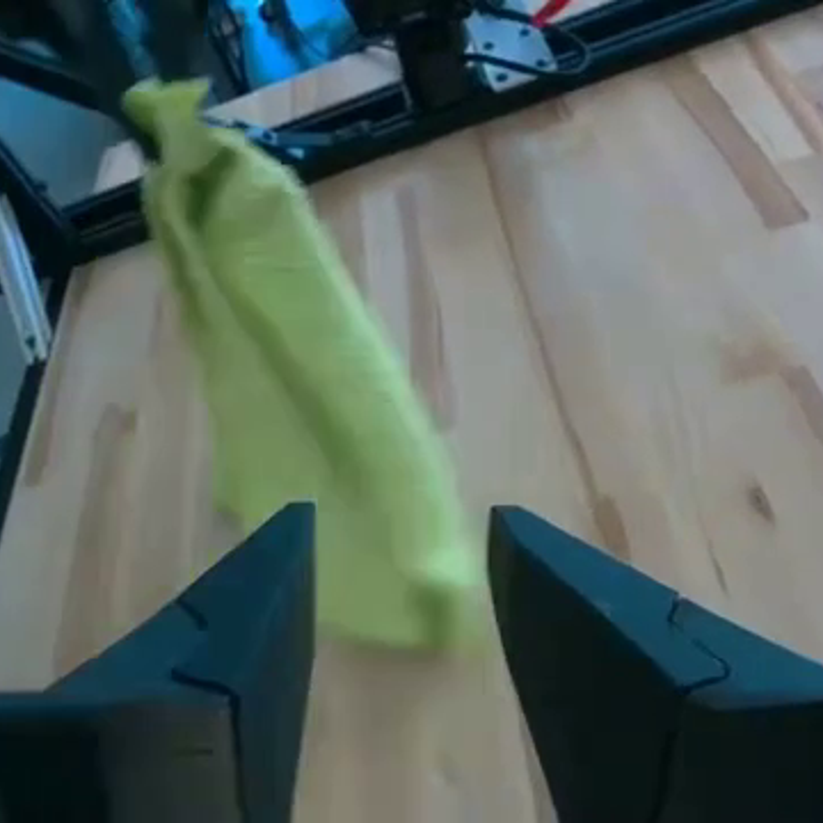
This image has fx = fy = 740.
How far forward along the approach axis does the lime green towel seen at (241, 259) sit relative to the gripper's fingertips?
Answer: roughly 137 mm
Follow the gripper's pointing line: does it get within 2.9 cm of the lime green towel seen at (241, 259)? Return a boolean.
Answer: false
